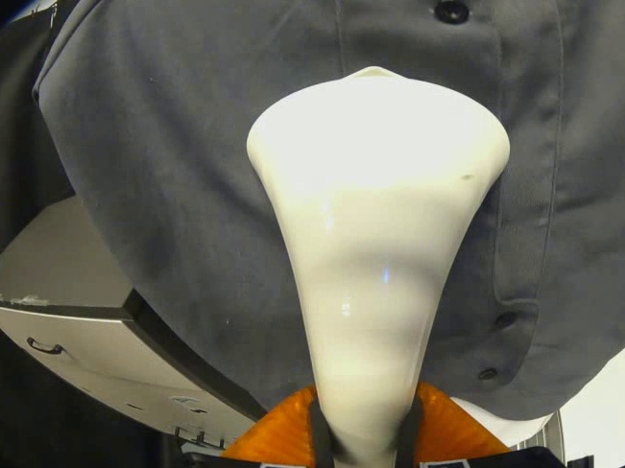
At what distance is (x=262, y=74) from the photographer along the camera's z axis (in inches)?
5.38

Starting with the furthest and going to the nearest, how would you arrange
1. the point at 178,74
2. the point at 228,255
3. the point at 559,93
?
the point at 228,255, the point at 178,74, the point at 559,93

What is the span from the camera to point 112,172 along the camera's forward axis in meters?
0.163

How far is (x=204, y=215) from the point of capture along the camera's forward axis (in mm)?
179

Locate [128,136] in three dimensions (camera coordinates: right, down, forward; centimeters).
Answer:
(-11.8, -6.9, 15.7)

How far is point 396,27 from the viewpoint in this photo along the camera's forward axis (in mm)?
107

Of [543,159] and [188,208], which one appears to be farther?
[188,208]

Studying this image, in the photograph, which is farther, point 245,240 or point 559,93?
point 245,240

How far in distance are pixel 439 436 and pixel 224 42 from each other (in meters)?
0.219

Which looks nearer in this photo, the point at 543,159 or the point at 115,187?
the point at 543,159

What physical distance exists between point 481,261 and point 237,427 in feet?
1.620

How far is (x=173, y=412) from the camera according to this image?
0.432 m

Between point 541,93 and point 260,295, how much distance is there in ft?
0.711

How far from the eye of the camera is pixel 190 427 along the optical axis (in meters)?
0.498

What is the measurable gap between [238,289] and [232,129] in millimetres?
114

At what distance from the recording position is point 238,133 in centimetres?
15.3

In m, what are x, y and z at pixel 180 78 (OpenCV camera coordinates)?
(-0.080, -0.102, 0.144)

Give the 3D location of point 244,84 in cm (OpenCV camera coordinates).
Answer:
(-3.9, -8.9, 14.1)

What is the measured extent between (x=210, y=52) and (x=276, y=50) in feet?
0.129

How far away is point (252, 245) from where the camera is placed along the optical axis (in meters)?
0.183

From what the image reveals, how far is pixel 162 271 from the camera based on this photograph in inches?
7.80

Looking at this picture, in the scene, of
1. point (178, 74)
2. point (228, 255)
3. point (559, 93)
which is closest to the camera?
point (559, 93)

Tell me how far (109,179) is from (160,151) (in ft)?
0.141
